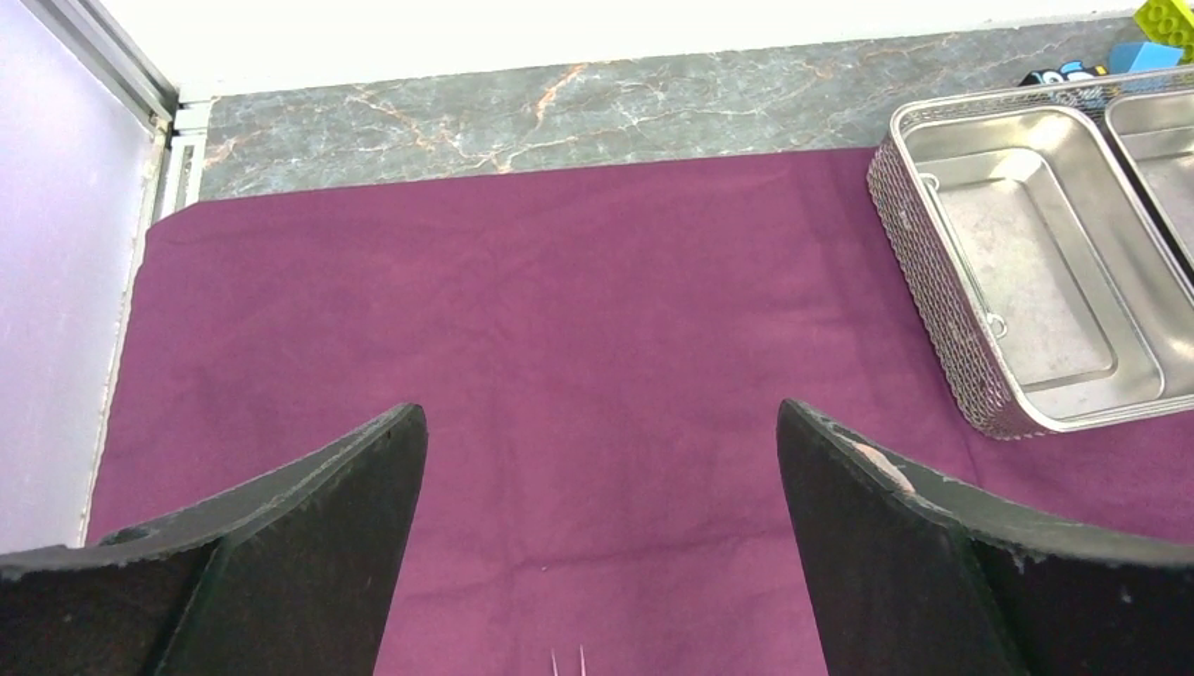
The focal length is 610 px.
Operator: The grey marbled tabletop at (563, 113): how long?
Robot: Maybe 71 cm.
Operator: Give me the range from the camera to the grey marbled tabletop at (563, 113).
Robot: It's 52 cm away.
